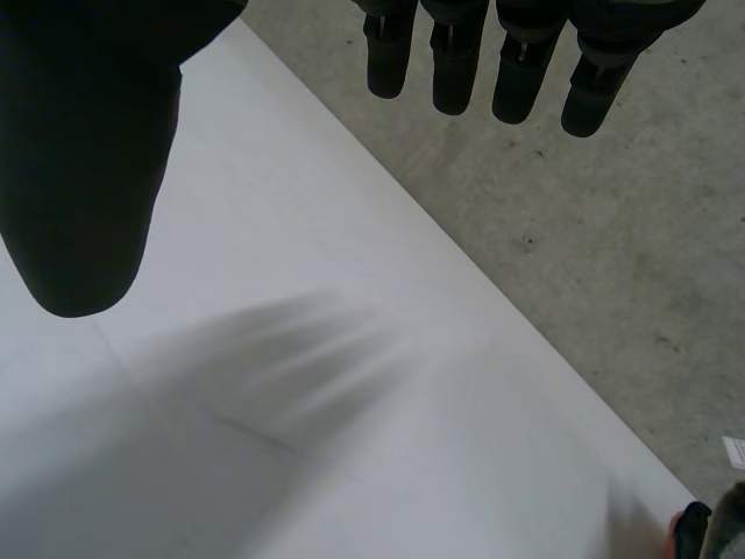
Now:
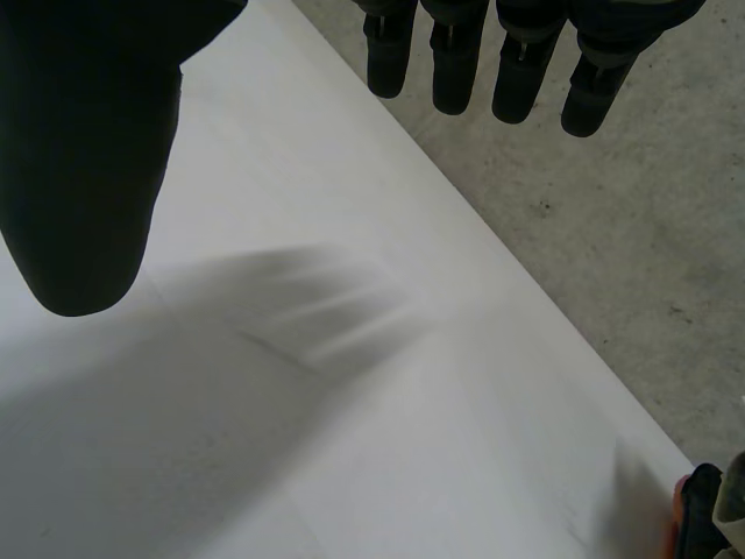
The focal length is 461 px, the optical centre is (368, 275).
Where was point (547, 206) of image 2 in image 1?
[530, 241]
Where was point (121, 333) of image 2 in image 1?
[97, 425]
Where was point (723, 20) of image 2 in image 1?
[683, 60]
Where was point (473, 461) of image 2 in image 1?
[455, 519]
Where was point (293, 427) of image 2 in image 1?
[269, 505]
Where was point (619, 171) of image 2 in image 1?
[597, 205]
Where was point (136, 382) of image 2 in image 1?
[111, 475]
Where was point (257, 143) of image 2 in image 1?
[237, 208]
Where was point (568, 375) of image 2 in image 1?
[557, 413]
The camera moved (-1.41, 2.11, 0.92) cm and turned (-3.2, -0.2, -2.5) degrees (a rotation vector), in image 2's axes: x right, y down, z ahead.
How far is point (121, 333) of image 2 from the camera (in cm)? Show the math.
Same point in image 1: (97, 425)
Lens distortion: small
With the camera's turn undone = (97, 425) rotated by (3.2, 0.2, 2.5) degrees = (98, 385)
Disparity in y = 385 - 333 = 52 px
Pixels from centre = 385 - 275 = 110 px
Depth = (focal length · move down - pixels from centre · move ahead) / disparity = (461 · 2.11 - 110 · 0.92) / 52 = (972.71 - 101.2) / 52 = 871.51 / 52 = 16.8 cm
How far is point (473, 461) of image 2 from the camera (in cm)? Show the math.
Same point in image 1: (455, 519)
Lens distortion: small
With the camera's turn undone = (455, 519) rotated by (3.2, 0.2, 2.5) degrees = (444, 491)
Disparity in y = 491 - 461 = 30 px
Pixels from centre = 491 - 275 = 216 px
Depth = (focal length · move down - pixels from centre · move ahead) / disparity = (461 · 2.11 - 216 · 0.92) / 30 = (972.71 - 198.72) / 30 = 773.99 / 30 = 25.8 cm
